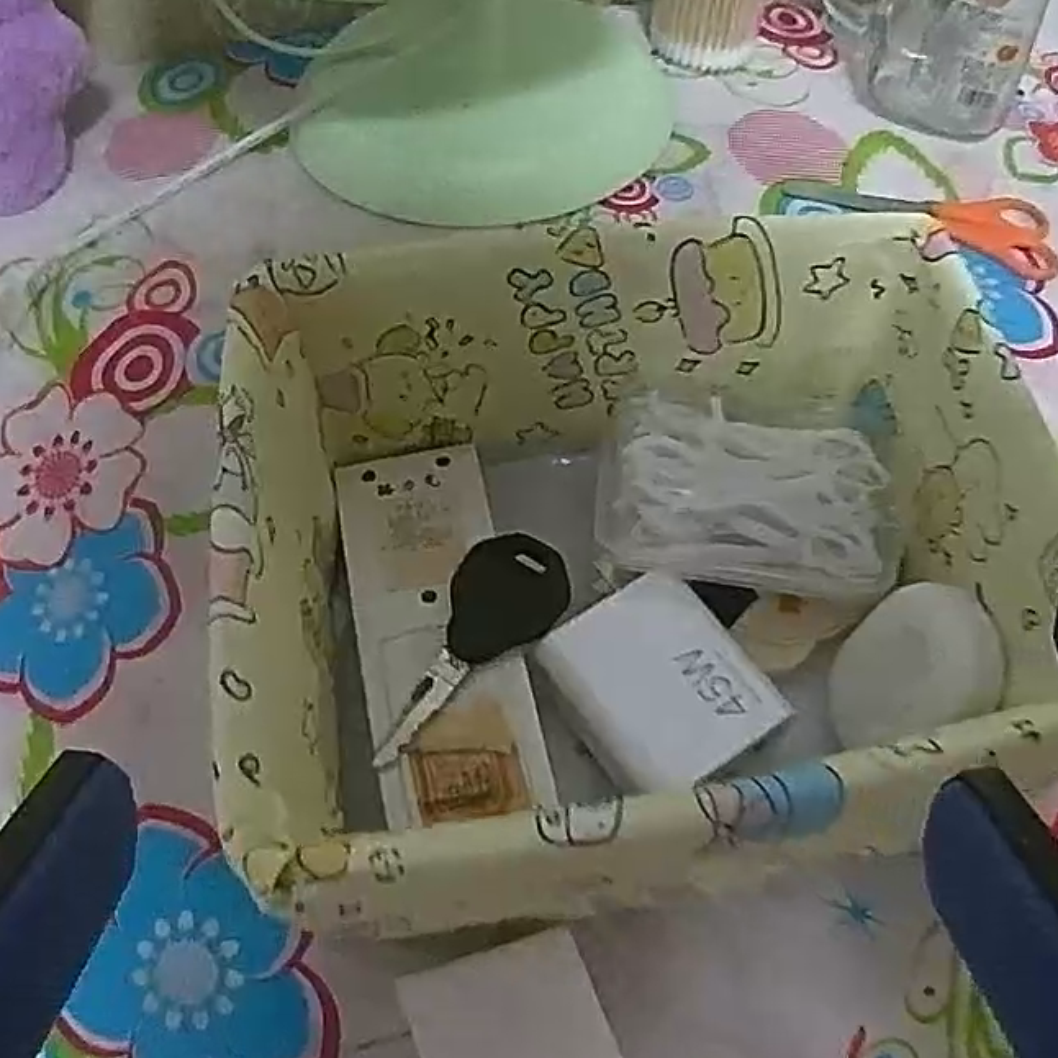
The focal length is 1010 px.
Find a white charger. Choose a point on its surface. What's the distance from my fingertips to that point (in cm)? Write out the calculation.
Where the fingertips would meet: at (522, 742), depth ≈ 13.1 cm
White charger: at (667, 678), depth ≈ 25.4 cm
Forward = object depth − fingertip depth = 25.4 − 13.1 = 12.3 cm
Right of the fingertips ≈ 3.7 cm
Down from the fingertips ≈ 1.6 cm
Distance = √(forward² + right² + down²) = √(12.3² + 3.7² + 1.6²) = 12.9 cm
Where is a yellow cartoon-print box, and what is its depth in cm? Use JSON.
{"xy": [642, 818], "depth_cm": 17.2}
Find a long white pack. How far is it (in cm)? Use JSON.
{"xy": [421, 629], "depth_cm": 27.1}
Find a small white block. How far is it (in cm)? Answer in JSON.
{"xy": [506, 1022], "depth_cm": 21.7}
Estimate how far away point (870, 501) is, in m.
0.274
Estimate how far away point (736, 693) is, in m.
0.249
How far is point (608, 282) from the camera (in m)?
0.268
